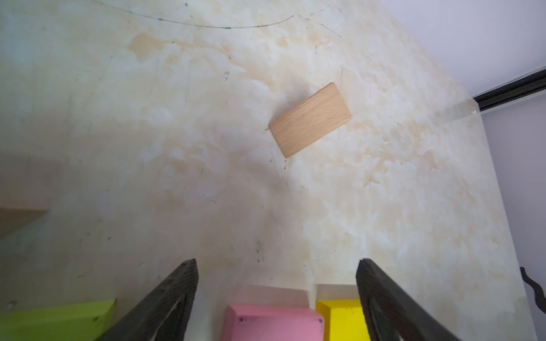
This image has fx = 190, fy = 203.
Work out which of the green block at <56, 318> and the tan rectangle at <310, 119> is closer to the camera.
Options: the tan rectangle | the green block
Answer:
the green block
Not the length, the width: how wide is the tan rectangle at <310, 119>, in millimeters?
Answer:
28 millimeters
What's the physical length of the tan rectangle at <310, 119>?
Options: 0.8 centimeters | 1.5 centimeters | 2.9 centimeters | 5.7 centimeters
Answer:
5.7 centimeters
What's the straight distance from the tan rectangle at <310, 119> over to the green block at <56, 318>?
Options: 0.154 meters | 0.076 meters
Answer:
0.154 meters
